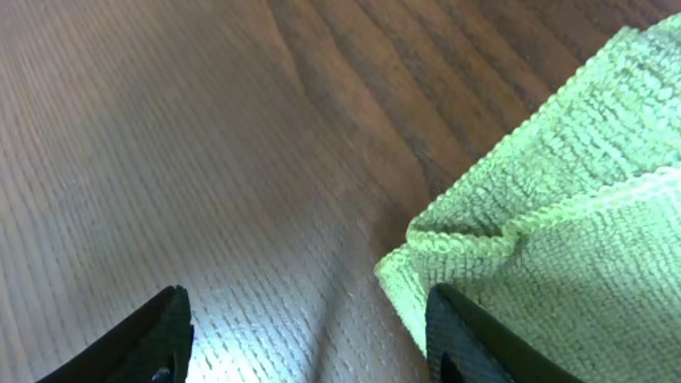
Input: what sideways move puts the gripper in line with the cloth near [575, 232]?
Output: Close to 6.4 centimetres to the right.
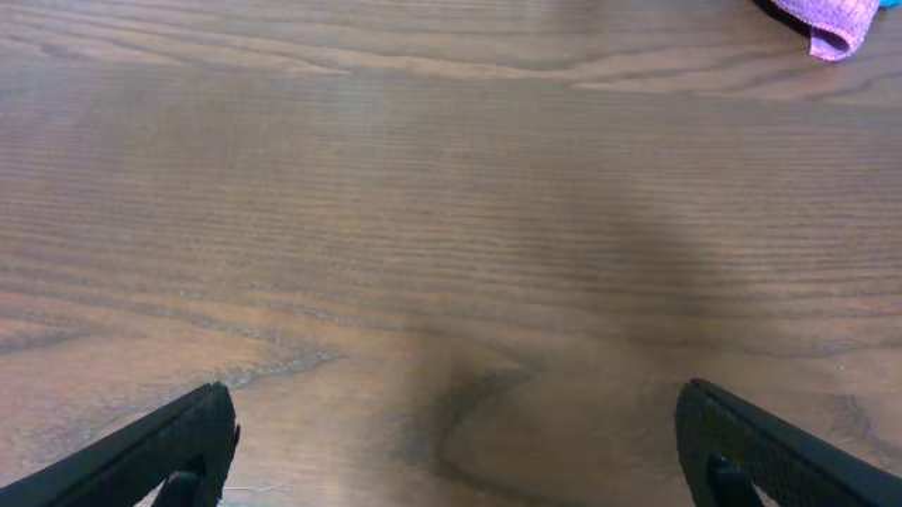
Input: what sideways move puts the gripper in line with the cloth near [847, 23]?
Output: Close to 24.8 centimetres to the right.
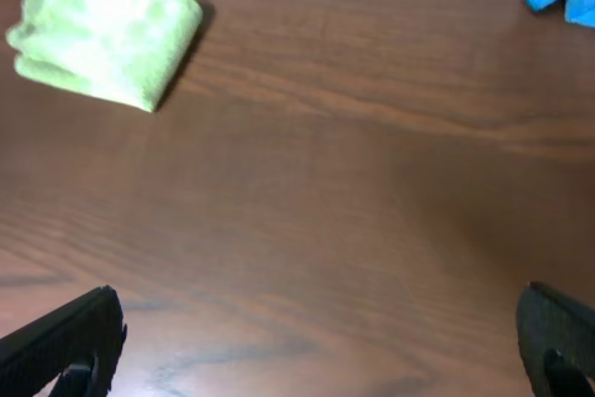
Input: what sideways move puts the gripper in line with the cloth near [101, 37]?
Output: Close to 18.6 centimetres to the left.
